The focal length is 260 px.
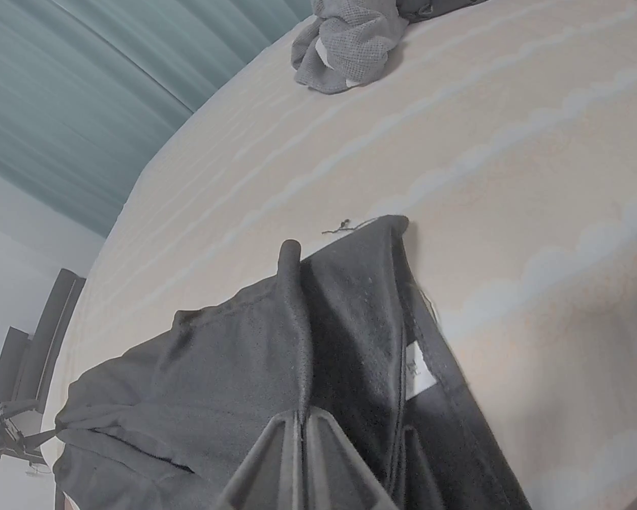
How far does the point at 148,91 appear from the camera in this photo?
1.226 meters

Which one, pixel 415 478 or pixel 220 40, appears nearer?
pixel 415 478

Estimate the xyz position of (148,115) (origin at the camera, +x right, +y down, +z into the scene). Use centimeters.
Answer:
(-103.0, -88.5, 133.8)

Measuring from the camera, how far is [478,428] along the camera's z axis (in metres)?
0.077

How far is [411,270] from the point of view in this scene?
12.7 cm

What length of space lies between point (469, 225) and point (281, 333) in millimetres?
113

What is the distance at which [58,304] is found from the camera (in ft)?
4.803

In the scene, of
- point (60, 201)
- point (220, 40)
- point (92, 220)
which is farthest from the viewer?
point (92, 220)

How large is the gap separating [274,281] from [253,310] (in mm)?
23

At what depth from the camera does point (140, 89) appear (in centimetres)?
120.2

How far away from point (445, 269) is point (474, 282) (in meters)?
0.015

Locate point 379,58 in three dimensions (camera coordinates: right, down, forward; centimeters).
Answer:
(6.2, -19.2, 22.5)

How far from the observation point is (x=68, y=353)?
1.728ft

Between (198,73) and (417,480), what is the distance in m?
1.701

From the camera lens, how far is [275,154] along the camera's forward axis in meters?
0.280

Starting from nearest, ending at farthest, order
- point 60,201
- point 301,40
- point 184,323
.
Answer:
1. point 184,323
2. point 301,40
3. point 60,201

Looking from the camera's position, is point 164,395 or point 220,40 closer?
point 164,395

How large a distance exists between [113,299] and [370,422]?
549 millimetres

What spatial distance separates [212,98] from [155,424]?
3.882 feet

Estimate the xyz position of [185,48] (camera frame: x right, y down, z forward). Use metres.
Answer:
(-0.667, -1.103, 1.086)

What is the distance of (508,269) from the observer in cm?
10.1

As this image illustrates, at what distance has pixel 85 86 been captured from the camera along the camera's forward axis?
109.2 cm

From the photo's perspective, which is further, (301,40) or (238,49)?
(238,49)
